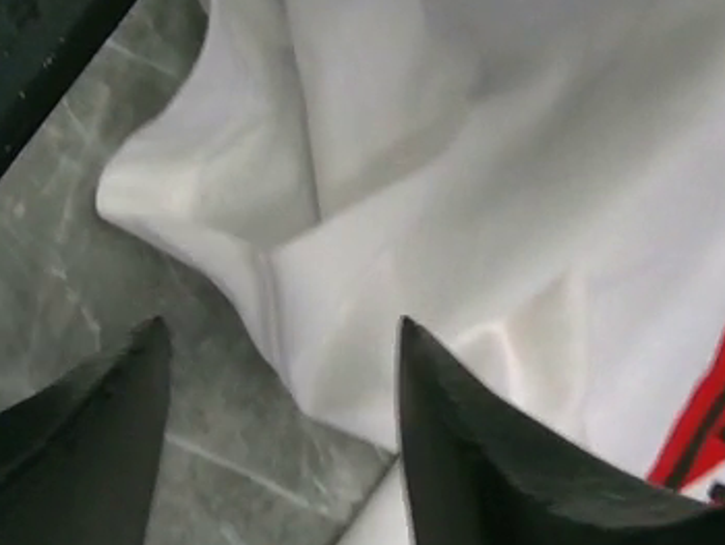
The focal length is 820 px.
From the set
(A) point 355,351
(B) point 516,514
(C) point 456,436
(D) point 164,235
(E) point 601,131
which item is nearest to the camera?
(B) point 516,514

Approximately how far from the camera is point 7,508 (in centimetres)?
6.9

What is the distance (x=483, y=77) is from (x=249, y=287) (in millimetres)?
88

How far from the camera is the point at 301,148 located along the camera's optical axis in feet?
0.690

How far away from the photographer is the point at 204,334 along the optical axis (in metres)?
0.214

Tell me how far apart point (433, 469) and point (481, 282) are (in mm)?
150

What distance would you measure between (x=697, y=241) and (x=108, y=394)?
0.201 m

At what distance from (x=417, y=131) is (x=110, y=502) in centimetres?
14.3

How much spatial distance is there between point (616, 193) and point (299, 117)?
99 millimetres

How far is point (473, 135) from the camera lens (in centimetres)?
22.5

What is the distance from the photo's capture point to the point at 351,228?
0.218 meters

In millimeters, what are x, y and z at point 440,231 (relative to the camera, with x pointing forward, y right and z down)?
(229, 21, -12)

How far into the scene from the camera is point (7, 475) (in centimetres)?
7.8

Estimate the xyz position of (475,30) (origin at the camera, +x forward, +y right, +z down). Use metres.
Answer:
(0.217, 0.030, -0.065)

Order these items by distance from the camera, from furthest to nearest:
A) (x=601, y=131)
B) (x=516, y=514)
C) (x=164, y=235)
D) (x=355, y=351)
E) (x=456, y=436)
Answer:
1. (x=601, y=131)
2. (x=355, y=351)
3. (x=164, y=235)
4. (x=456, y=436)
5. (x=516, y=514)

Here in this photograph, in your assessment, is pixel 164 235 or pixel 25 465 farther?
pixel 164 235

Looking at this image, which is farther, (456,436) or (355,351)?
(355,351)

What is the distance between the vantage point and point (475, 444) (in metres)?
0.091

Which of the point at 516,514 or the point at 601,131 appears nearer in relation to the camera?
the point at 516,514

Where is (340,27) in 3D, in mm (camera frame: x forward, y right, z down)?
(205, -6, -62)

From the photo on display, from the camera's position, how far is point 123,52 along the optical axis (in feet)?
0.623

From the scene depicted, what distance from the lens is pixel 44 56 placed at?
0.601 feet

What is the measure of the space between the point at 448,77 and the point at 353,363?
80 millimetres
